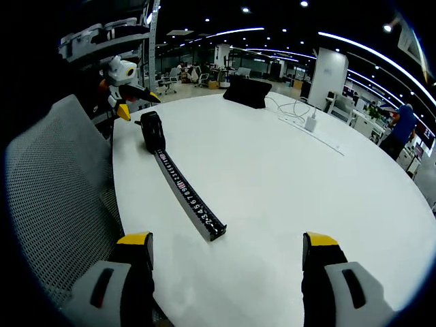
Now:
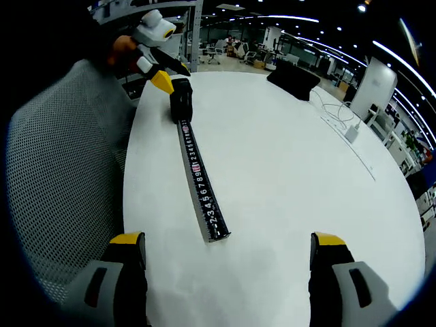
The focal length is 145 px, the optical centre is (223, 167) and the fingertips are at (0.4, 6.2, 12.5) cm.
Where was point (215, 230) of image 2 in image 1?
[213, 228]
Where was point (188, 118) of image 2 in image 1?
[162, 147]
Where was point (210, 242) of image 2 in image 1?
[212, 240]
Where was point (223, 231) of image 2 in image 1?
[220, 227]
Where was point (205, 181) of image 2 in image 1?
[192, 193]
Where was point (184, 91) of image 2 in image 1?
[155, 123]
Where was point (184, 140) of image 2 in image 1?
[164, 166]
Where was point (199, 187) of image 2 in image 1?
[188, 199]
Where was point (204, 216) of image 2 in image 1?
[200, 220]
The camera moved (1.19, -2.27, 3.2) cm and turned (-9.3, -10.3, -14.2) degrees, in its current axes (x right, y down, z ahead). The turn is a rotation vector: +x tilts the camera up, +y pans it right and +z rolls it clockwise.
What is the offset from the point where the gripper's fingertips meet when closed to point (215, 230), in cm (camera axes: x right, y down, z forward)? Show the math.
In image 1: (213, 228)
Lens distortion: small
Corrected for the turn = (213, 228) rotated by (9.3, 10.3, 14.2) degrees = (228, 201)
Disparity in y = 201 - 230 = -29 px
Pixels from centre = 201 - 167 = 34 px
Depth = (focal length * move down - pixels from centre * move ahead) / disparity = (145 * (-2.27) - 34 * 3.2) / (-29) = (-329.15 - 108.8) / (-29) = -437.95 / (-29) = 15.1 cm
Right of the camera: about -0.9 cm
Down from the camera: about 6.9 cm
From the fingertips = (right, down, depth) - fingertips = (-0.9, 6.9, 15.1) - (0.4, 6.2, 12.5) = (-1.3, 0.7, 2.6) cm
Would the fingertips close on that exact spot? no
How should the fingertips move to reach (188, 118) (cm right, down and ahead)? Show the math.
In image 1: (162, 147)
Lens distortion: too large to triangulate
Estimated depth: about 27.9 cm
Right of the camera: about -7.2 cm
Down from the camera: about -10.2 cm
From the fingertips = (right, down, depth) - fingertips = (-7.2, -10.2, 27.9) - (0.4, 6.2, 12.5) = (-7.6, -16.4, 15.4) cm
Would the fingertips close on that exact spot? no
